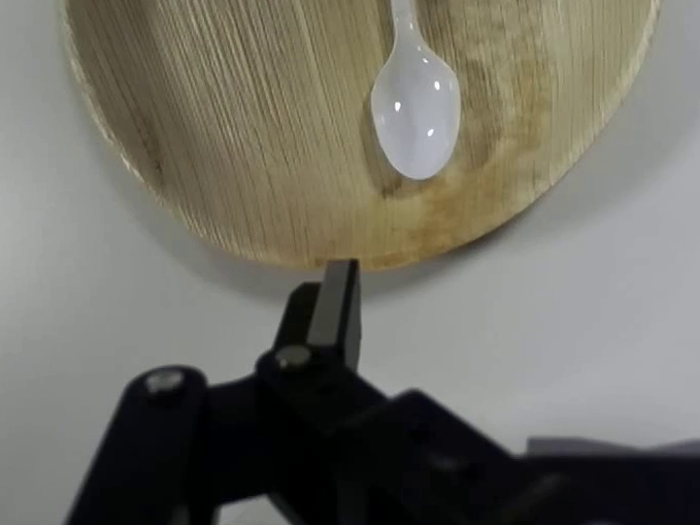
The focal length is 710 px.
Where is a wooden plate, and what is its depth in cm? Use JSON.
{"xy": [229, 30], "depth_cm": 31.1}
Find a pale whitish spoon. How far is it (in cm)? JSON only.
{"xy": [417, 89], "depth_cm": 28.5}
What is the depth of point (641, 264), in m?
0.291
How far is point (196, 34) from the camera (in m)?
0.313
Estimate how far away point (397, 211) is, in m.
0.290
